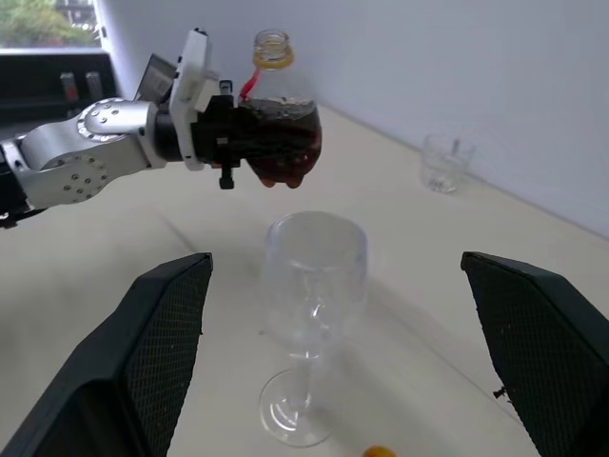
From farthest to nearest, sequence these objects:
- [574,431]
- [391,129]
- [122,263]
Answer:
[391,129], [122,263], [574,431]

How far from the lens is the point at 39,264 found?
0.426 m

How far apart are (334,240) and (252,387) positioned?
0.175m

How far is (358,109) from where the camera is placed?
32.34 inches

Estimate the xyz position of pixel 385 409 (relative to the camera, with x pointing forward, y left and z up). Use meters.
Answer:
(0.318, -0.075, -0.155)

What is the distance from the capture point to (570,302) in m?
0.069

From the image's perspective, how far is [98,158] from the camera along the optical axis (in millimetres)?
314

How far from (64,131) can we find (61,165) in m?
0.030

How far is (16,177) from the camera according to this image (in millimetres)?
301

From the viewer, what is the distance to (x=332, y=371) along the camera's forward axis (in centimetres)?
34.4

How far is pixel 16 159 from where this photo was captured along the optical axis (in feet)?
0.994

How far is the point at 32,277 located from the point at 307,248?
35.2cm

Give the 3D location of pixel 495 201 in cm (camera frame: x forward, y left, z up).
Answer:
(61.6, -32.5, 4.3)

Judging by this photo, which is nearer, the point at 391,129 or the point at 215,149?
the point at 215,149

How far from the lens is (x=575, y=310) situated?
6.7 cm

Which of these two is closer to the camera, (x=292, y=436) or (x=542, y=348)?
(x=542, y=348)

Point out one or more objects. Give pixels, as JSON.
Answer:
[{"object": "clear bottle", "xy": [278, 125]}, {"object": "wine glass", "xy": [309, 315]}]

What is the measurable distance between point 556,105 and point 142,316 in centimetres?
65.6
